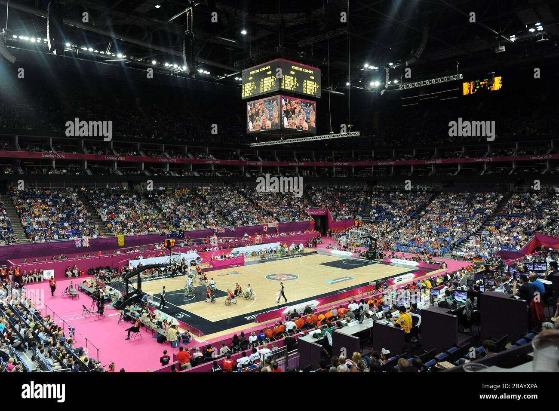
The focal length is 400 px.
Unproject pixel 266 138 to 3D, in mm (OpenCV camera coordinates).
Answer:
(-1762, -9348, 54969)

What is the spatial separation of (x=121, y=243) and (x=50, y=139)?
1678 cm

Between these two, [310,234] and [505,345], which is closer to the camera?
[505,345]

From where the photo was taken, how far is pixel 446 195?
51.4 m

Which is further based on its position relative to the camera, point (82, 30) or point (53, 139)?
point (53, 139)

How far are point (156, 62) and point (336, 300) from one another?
1128 inches

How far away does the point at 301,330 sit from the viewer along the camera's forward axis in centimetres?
1800

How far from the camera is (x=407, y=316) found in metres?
12.9

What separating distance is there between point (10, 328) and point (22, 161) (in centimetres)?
3101

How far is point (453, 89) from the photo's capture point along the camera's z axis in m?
54.1

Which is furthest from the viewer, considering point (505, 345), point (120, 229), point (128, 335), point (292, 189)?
point (292, 189)

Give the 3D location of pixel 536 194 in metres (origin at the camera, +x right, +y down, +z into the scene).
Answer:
(28.85, -1.23, 44.44)

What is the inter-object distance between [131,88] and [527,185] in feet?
172

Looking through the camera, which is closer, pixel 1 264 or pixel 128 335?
pixel 128 335

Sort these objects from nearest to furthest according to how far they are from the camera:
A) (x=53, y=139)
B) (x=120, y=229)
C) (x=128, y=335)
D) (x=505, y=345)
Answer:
(x=505, y=345) → (x=128, y=335) → (x=120, y=229) → (x=53, y=139)

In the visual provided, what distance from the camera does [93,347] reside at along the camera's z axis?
17594 millimetres

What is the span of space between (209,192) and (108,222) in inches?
621

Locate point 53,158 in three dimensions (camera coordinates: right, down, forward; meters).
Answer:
(-23.45, -4.84, 41.06)

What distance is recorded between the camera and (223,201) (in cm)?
5019

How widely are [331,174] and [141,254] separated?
35.0m

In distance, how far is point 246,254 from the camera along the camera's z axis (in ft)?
132

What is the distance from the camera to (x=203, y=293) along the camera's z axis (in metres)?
27.6

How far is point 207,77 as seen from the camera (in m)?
46.0
